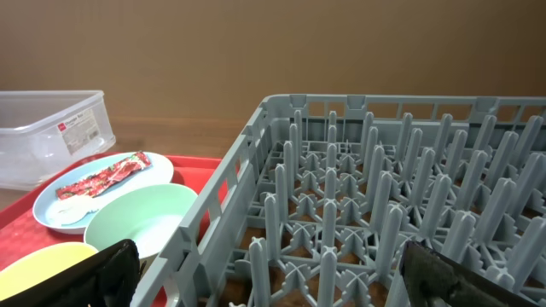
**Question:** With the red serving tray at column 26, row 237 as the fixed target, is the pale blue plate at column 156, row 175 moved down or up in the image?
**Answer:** down

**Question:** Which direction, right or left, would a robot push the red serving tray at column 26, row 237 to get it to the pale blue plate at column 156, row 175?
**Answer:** right

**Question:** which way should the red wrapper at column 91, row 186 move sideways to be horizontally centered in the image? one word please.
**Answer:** right

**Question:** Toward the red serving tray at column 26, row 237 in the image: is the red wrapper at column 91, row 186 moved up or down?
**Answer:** down

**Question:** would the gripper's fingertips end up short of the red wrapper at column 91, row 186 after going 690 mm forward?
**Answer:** nope

